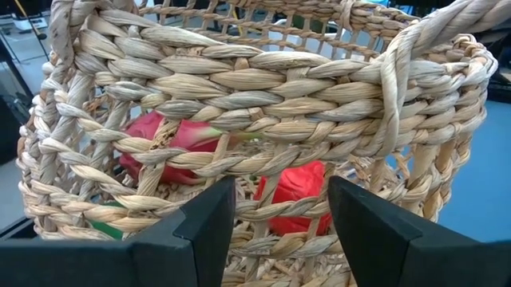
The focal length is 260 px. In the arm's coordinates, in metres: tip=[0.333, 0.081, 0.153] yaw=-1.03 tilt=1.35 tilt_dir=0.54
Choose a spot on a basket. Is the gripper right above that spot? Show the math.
Basket: at (380, 115)
Going straight down, the gripper lands at: (281, 190)
Error right in the image ~ 0.039 m
Error up in the image ~ 0.010 m
Image right, in the arm's axes = (cos(yaw), sin(yaw)) = (cos(-1.03), sin(-1.03)) = (0.515, -0.857)
Image up, in the arm's axes = (-sin(yaw), cos(yaw)) = (0.857, 0.515)
Move = error right * image right + error up * image up = 0.039 * (0.515, -0.857) + 0.010 * (0.857, 0.515) = (0.029, -0.028) m
New position = tip + move = (0.333, 0.081) + (0.029, -0.028) = (0.362, 0.053) m
Length of the move = sqrt(0.029**2 + (-0.028)**2) = 0.040 m
Lined up (within 0.02 m)? 0.040 >= 0.02, so no
